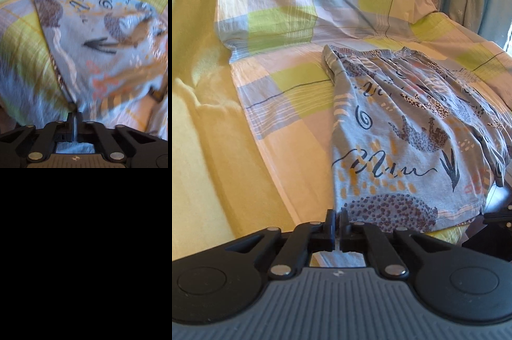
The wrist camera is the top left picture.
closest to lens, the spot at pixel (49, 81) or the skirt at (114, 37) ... the spot at pixel (49, 81)
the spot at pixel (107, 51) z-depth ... 191 millimeters
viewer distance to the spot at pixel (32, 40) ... 181 millimeters
